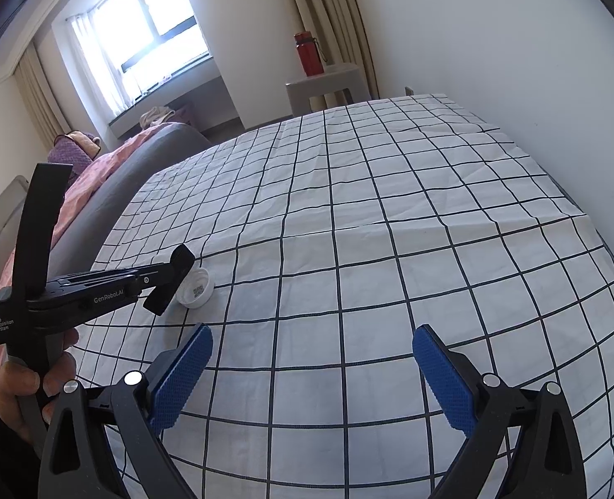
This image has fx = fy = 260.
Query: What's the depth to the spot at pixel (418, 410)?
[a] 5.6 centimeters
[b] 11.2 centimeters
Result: b
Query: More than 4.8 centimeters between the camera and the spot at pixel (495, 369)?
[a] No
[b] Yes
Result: b
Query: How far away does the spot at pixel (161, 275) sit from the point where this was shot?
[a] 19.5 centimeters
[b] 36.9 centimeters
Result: a
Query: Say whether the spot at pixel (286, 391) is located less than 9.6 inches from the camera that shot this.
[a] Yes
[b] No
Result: a
